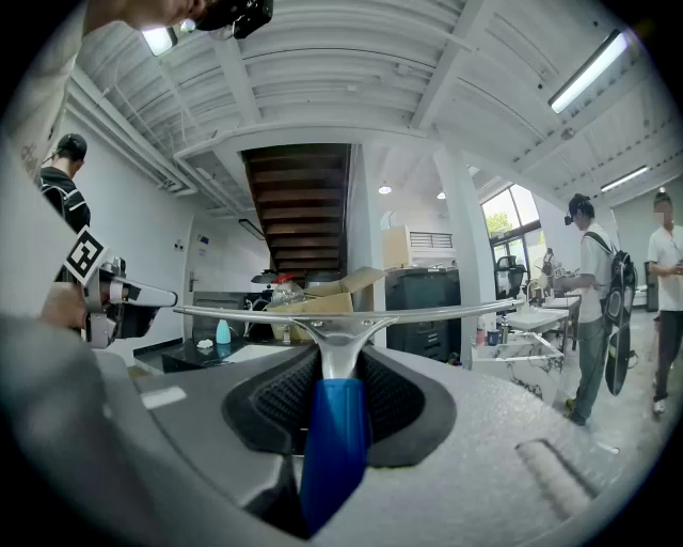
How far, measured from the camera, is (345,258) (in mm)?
3025

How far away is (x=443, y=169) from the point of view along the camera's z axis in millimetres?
1364

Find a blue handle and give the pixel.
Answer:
(333, 439)

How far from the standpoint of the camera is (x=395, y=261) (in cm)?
246.8

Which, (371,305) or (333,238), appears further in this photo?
(333,238)

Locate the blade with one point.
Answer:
(342, 313)

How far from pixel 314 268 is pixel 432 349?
232.7cm

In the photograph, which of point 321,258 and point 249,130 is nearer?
point 249,130

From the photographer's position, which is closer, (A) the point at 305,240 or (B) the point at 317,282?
(B) the point at 317,282

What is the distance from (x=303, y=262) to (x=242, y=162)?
187.1cm

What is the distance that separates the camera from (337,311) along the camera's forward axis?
0.946 meters

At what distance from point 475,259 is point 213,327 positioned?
2147mm

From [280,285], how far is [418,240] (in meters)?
6.072

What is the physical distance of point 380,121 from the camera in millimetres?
1208

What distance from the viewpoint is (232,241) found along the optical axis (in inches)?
124.30

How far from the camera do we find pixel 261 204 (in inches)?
79.34

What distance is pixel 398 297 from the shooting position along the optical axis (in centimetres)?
132.4

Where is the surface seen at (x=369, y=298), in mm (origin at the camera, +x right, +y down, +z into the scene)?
(228, 240, 1324)

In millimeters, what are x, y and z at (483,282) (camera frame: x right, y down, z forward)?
(1146, 103, 1058)
